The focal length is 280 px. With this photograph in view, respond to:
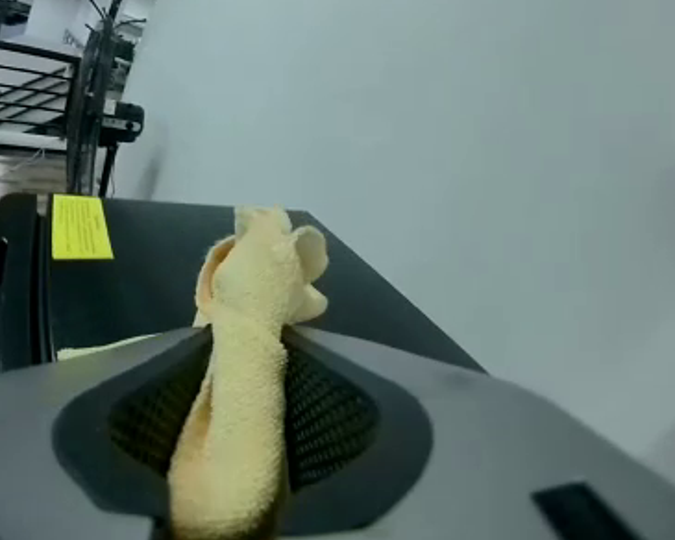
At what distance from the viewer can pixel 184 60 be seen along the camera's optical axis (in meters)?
0.855

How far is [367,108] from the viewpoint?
58.4cm

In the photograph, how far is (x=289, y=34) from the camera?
2.035 feet

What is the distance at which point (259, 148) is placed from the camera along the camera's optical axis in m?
0.742

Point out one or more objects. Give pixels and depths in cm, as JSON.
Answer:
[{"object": "yellow cloth", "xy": [241, 417], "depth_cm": 9.6}, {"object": "black mini fridge", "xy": [154, 287], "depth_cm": 16.4}]

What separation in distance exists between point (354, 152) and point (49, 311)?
24.86 inches

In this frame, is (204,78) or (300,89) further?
(204,78)

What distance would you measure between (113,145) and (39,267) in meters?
1.046

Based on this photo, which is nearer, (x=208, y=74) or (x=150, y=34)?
(x=208, y=74)

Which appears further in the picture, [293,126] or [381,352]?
[293,126]

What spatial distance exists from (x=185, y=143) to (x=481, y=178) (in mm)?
1010

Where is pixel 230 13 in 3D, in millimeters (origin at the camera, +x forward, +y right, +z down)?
(698, -343, -942)

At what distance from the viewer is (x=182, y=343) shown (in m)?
0.091

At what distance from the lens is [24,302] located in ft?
0.312

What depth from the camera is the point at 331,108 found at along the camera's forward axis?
62.0 centimetres

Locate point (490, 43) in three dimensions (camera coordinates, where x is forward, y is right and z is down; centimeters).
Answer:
(43.9, 34.2, -41.3)

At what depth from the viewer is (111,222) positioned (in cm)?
17.4

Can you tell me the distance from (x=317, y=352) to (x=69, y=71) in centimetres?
363.1
